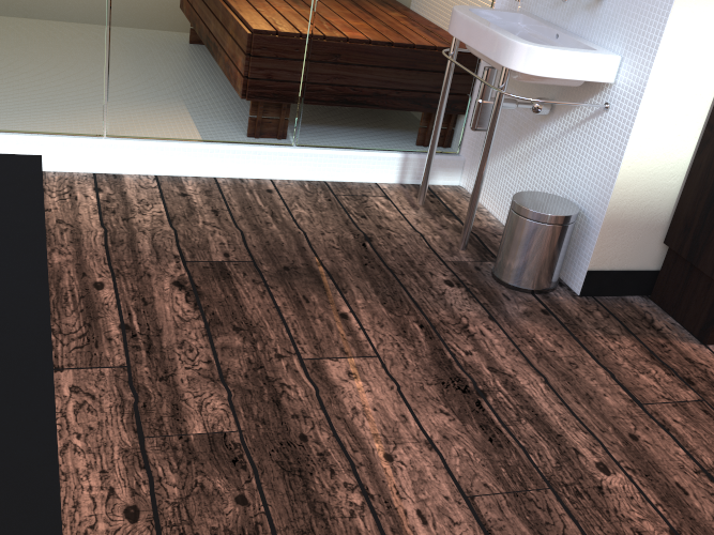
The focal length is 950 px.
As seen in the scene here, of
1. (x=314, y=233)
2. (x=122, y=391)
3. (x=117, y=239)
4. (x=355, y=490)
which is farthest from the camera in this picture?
(x=314, y=233)

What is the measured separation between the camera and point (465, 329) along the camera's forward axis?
273 centimetres

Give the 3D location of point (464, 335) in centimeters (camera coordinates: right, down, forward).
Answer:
(31, 19, 269)

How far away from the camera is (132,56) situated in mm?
3316

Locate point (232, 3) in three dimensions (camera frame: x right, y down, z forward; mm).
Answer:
(-425, -908, 3327)

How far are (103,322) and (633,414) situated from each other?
1.39 m

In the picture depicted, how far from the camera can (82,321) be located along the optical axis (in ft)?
8.12

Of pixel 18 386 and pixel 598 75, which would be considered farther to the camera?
pixel 598 75

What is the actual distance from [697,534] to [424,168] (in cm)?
180

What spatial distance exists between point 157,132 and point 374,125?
2.67ft

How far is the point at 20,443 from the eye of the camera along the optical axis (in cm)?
73

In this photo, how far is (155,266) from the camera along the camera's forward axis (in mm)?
2822

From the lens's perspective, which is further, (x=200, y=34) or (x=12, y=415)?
(x=200, y=34)

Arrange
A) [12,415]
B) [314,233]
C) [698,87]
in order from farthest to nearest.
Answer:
[314,233] → [698,87] → [12,415]

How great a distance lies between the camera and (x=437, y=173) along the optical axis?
3849 millimetres

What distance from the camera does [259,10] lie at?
3362mm

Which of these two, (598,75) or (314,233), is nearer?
(598,75)

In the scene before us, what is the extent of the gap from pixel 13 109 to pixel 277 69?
0.91 meters

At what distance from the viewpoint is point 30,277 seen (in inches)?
38.3

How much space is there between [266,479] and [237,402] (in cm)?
29

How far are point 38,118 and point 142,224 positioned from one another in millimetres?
594

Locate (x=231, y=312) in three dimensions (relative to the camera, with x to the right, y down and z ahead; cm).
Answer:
(-34, 13, 262)

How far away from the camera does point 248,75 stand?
346 centimetres
